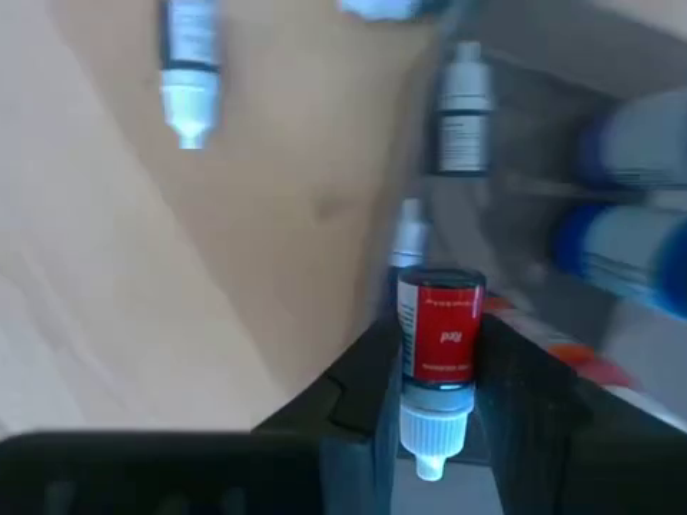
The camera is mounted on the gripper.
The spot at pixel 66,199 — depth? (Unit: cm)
17 centimeters
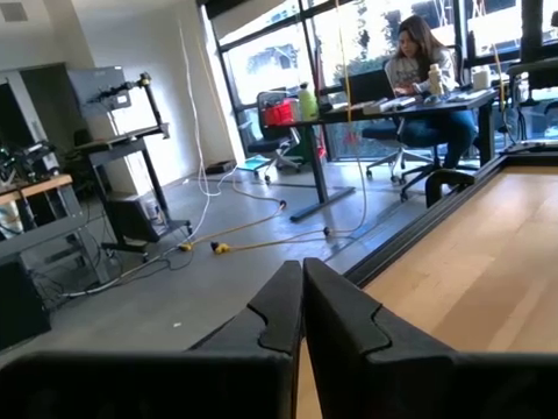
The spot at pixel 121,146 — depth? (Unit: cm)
264 centimeters
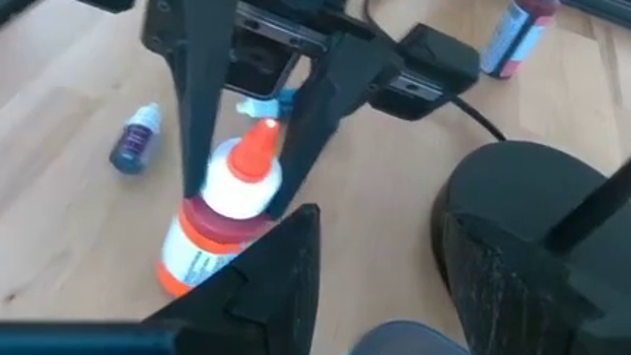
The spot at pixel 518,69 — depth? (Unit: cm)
42 centimeters
